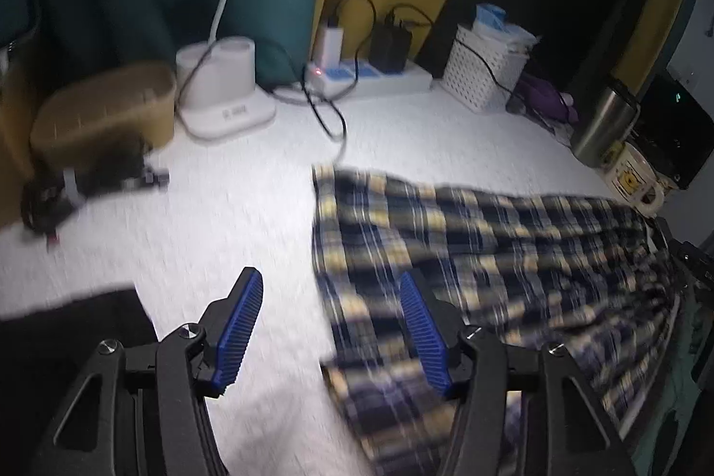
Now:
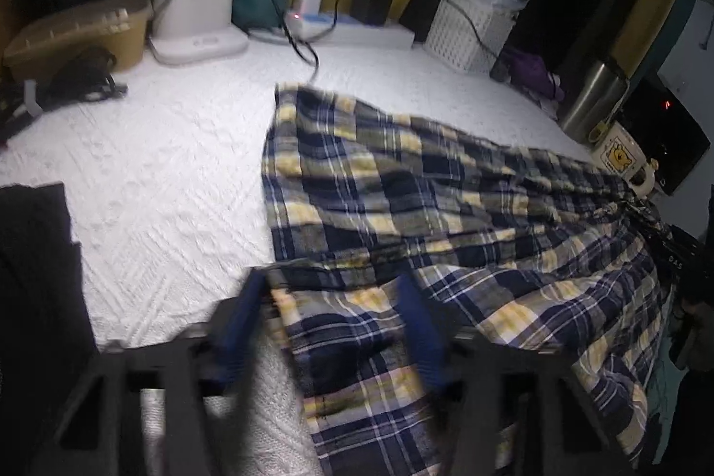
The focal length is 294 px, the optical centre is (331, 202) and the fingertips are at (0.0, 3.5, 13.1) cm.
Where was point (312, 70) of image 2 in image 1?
[342, 141]
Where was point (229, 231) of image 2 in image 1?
[294, 323]
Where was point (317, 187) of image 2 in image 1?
[360, 277]
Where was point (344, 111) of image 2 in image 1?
[376, 192]
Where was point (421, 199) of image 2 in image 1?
[446, 282]
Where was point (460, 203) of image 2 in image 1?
[478, 274]
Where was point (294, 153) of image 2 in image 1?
[339, 249]
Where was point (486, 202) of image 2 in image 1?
[501, 265]
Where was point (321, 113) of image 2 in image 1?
[357, 198]
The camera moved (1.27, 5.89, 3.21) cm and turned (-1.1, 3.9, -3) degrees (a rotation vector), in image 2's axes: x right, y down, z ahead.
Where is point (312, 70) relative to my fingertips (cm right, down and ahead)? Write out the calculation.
Match in image 1: (342, 141)
Lens distortion: too large to triangulate
Estimated depth ≈ 27.5 cm
Right of the camera ≈ -1.8 cm
Down from the camera ≈ -13.3 cm
Offset = (right, down, depth) − fingertips = (-1.8, -13.3, 27.5) − (0.0, 3.5, 13.1) = (-1.8, -16.8, 14.4) cm
Is that point where the fingertips would close? no
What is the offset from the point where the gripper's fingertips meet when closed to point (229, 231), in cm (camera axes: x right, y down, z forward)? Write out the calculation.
Match in image 1: (294, 323)
Lens distortion: too large to triangulate
Estimated depth ≈ 14.3 cm
Right of the camera ≈ -5.2 cm
Down from the camera ≈ 1.5 cm
Offset = (right, down, depth) − fingertips = (-5.2, 1.5, 14.3) − (0.0, 3.5, 13.1) = (-5.2, -2.0, 1.2) cm
Is that point where the fingertips would close? no
